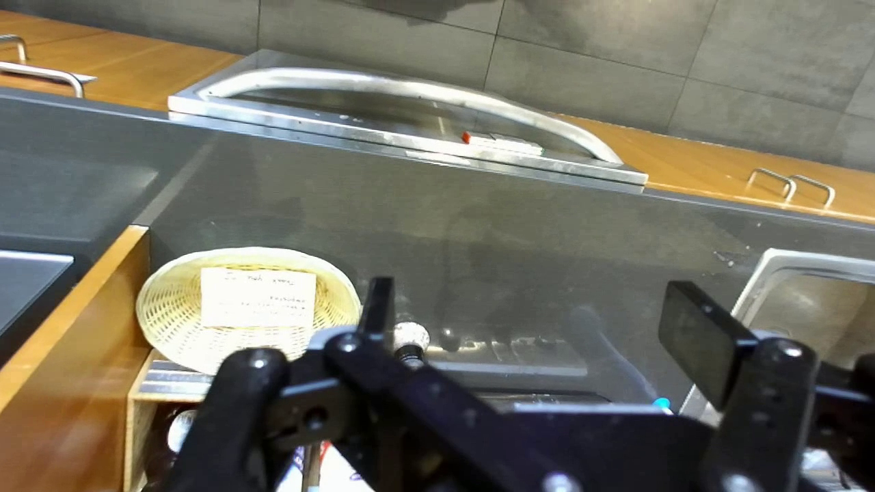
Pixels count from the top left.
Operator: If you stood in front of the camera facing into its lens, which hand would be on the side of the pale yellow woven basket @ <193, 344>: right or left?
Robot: right
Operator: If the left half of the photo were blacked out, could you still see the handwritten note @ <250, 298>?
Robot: no
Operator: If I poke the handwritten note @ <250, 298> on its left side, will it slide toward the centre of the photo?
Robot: yes
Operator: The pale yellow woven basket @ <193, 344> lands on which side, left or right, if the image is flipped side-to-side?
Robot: right
